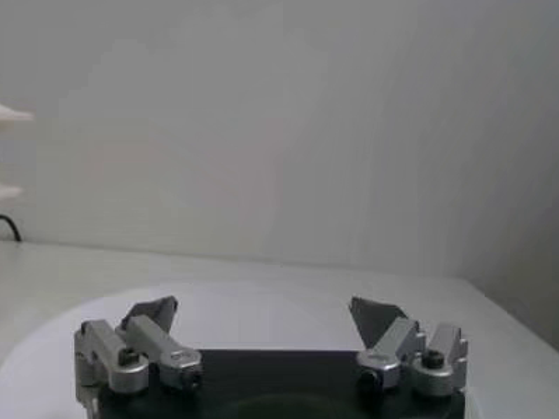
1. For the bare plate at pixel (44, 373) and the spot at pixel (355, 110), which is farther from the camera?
The spot at pixel (355, 110).
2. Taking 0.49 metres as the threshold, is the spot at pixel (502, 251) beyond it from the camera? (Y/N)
Y
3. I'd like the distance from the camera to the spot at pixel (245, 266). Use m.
Looks like 0.632 metres.
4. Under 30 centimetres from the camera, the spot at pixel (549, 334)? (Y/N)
N
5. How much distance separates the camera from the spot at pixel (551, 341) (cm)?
Roughly 69.6 centimetres.
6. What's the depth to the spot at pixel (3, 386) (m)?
Approximately 0.266 metres.
